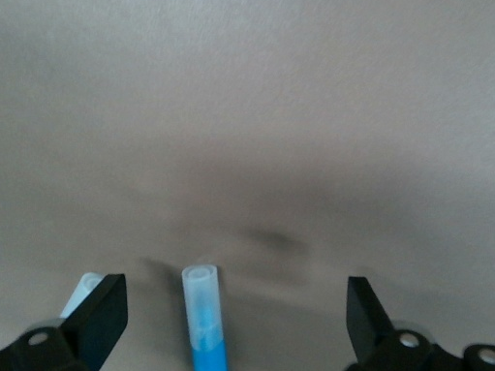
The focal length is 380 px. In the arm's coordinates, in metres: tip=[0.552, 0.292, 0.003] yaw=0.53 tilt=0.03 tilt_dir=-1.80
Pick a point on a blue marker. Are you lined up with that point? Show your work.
Blue marker: pixel (200, 278)
Where the gripper would land: (242, 278)
Offset right in the image: about -0.018 m
Offset up in the image: about 0.003 m
Image right, in the arm's axes = (cos(yaw), sin(yaw)) = (cos(0.53), sin(0.53)) = (0.863, 0.506)
Image up, in the arm's axes = (-sin(yaw), cos(yaw)) = (-0.506, 0.863)
Move = offset right * image right + offset up * image up = -0.018 * (0.863, 0.506) + 0.003 * (-0.506, 0.863) = (-0.017, -0.007) m
New position = tip + move = (0.552, 0.292) + (-0.017, -0.007) = (0.535, 0.285) m
Distance to move = sqrt((-0.017)^2 + (-0.007)^2) = 0.018 m
Lined up (within 0.02 m)? 0.018 < 0.02, so yes
